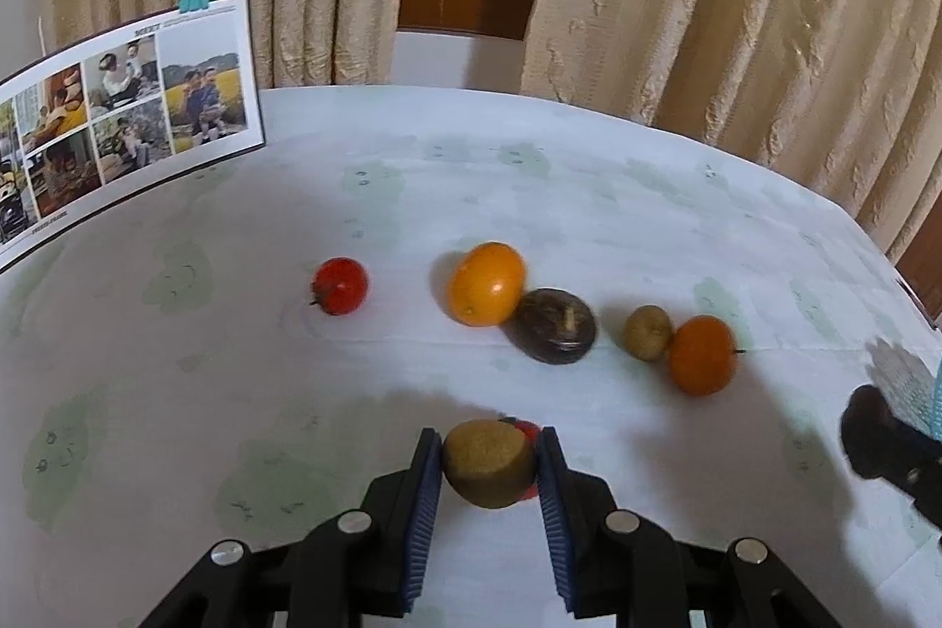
**If a portrait-mode effect kept the foreground crisp and blurred the background, which of the yellow-green fruit seen at (486,457) or the dark fruit seen at (552,325) would end up blurrier?
(1) the dark fruit (2) the yellow-green fruit**
1

**By the rule that equal-sized things look smaller with distance, which of two equal-sized objects at these positions would seem largest, the dark fruit seen at (552,325) or the yellow-green fruit seen at (486,457)?
(1) the dark fruit (2) the yellow-green fruit**
2

